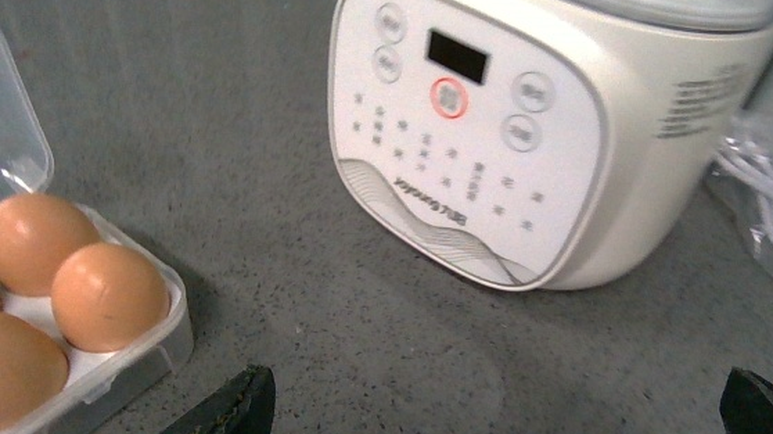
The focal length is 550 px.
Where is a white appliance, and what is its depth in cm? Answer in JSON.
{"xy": [536, 93], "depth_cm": 21.5}
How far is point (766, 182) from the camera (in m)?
0.399
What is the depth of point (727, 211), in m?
0.409
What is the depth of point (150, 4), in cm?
50.8
